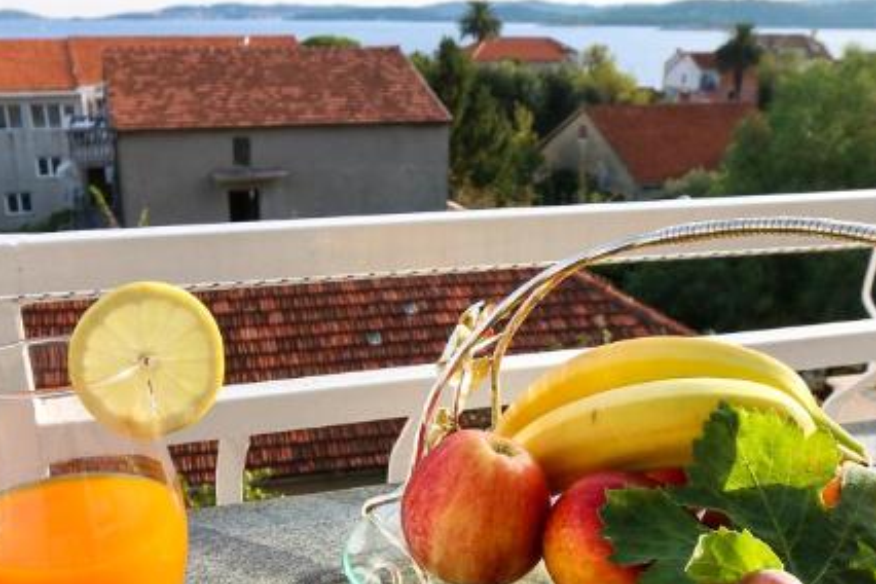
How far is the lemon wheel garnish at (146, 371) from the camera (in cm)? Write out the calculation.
Endpoints: (66, 361), (225, 361)
Physical size ≈ 9.2 cm
Size in the image = 225 - 66 = 159 px
Focal length ≈ 960 px
Distance from the camera = focal length · physical size / size in the image = 960 · 9.2 / 159 = 55.5 cm
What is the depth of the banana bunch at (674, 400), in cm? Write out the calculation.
Endpoints: (497, 428), (816, 400)
Physical size ≈ 22.5 cm
Size in the image = √((816 - 497)² + (428 - 400)²) = 320 px
Distance from the camera = focal length · physical size / size in the image = 960 · 22.5 / 320 = 67.5 cm
